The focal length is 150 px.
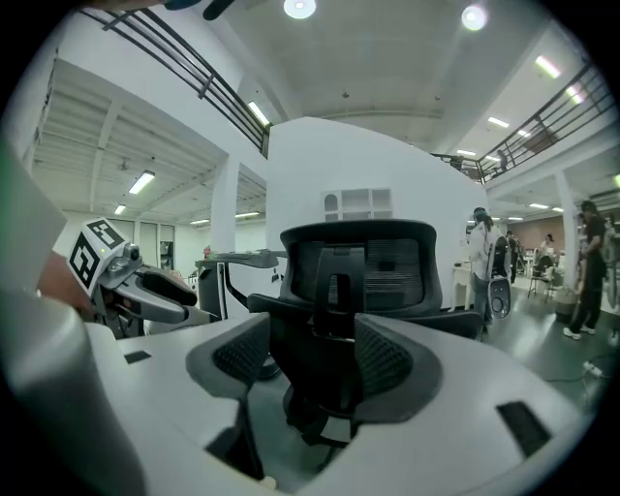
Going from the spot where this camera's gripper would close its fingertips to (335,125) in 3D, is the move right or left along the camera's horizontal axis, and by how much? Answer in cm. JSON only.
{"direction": "right", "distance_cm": 46.7}

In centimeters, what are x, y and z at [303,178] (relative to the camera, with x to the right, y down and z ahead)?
(-11.4, -109.6, 231.0)

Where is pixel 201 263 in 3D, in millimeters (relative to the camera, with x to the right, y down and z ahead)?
(-924, 156, 1062)

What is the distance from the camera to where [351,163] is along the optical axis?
81.81 inches

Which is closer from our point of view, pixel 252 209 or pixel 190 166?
pixel 190 166

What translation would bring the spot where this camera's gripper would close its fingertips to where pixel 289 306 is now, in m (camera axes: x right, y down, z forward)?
(-0.033, 0.063, 0.154)

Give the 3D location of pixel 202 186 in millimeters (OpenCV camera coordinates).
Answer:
(-2268, -1226, 2560)

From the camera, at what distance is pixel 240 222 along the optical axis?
501.2cm

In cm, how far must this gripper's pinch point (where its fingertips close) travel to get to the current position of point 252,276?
104.6

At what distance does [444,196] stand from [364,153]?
1.44 meters

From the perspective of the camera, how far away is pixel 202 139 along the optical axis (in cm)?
126.2

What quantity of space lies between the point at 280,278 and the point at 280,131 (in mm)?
2899

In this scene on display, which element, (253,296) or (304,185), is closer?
(253,296)

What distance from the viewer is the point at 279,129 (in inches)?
99.60

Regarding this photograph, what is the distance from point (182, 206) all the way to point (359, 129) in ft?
17.69

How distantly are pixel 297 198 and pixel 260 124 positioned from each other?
199.5cm

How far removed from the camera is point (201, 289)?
103.8 cm

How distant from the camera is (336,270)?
7.57 inches

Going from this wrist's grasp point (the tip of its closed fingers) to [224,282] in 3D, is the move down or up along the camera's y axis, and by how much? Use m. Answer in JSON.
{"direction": "down", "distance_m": 0.238}

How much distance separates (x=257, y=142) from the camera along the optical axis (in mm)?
2481

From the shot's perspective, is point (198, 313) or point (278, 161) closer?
point (198, 313)

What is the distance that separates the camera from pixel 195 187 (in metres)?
2.45

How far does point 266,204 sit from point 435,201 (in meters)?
2.80

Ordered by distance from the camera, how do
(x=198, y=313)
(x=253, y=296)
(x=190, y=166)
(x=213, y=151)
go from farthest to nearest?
(x=190, y=166) > (x=213, y=151) > (x=198, y=313) > (x=253, y=296)

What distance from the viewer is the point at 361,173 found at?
2.02 meters

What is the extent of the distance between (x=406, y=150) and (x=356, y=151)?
0.85 metres

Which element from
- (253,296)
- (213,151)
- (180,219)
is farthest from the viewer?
(180,219)
